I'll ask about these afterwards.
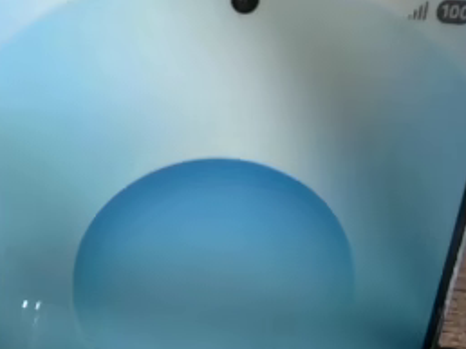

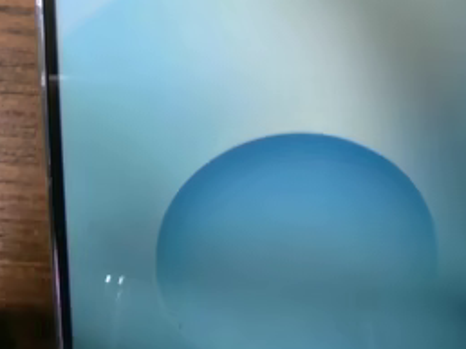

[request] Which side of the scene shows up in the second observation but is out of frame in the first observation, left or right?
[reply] left
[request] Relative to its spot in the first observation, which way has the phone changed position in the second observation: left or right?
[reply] right
